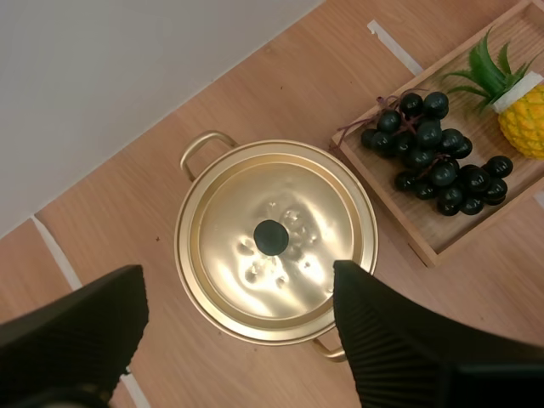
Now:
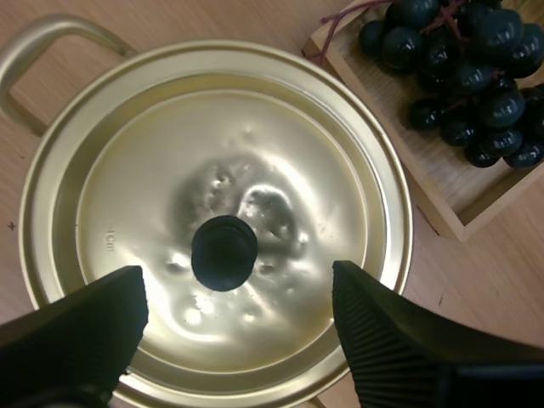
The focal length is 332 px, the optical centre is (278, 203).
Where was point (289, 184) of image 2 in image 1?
[308, 209]
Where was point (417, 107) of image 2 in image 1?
[399, 177]
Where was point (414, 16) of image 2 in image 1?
[385, 126]
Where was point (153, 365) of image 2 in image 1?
[226, 306]
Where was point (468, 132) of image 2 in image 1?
[429, 190]
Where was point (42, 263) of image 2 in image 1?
[183, 239]
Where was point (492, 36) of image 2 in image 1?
[425, 135]
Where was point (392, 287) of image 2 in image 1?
[368, 271]
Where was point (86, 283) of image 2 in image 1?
[200, 254]
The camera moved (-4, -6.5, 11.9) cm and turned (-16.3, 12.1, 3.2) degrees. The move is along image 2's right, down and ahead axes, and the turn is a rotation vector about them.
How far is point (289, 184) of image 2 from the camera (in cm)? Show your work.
In image 1: (308, 209)
Lens distortion: small
Corrected for the turn = (308, 209) rotated by (16.3, -12.1, -3.2) degrees = (235, 112)
Disparity in y = 112 - 184 = -72 px
Pixels from centre = 112 - 203 = -91 px
Depth = (focal length * move down - pixels from centre * move ahead) / disparity = (332 * (-6.5) - (-91) * 11.9) / (-72) = (-2158 - (-1082.9)) / (-72) = -1075.1 / (-72) = 14.9 cm
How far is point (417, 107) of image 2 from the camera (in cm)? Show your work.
In image 1: (399, 177)
Lens distortion: small
Corrected for the turn = (399, 177) rotated by (16.3, -12.1, -3.2) degrees = (325, 76)
Disparity in x = 325 - 417 = -92 px
Pixels from centre = 325 - 278 = 47 px
Depth = (focal length * move right - pixels from centre * move ahead) / disparity = (332 * (-4) - 47 * 11.9) / (-92) = (-1328 - 559.3) / (-92) = -1887.3 / (-92) = 20.5 cm
